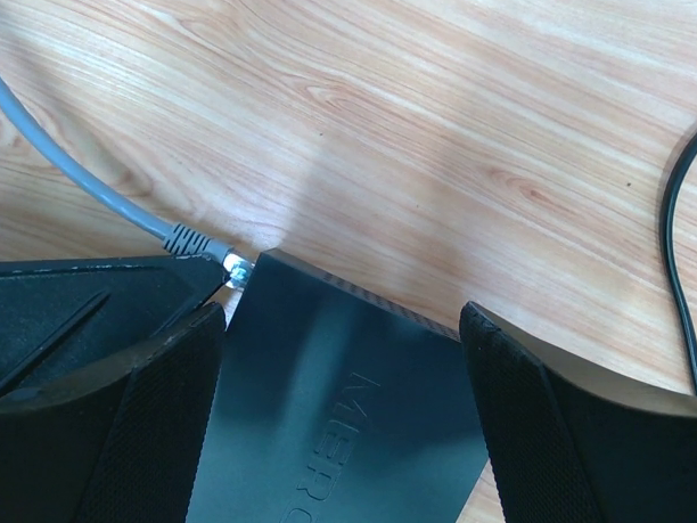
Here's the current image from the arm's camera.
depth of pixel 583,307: 0.169 meters.
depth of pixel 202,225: 0.170 meters.
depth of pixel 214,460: 0.152 meters.
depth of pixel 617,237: 0.166 meters.
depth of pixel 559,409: 0.084 meters.
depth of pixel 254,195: 0.169 meters.
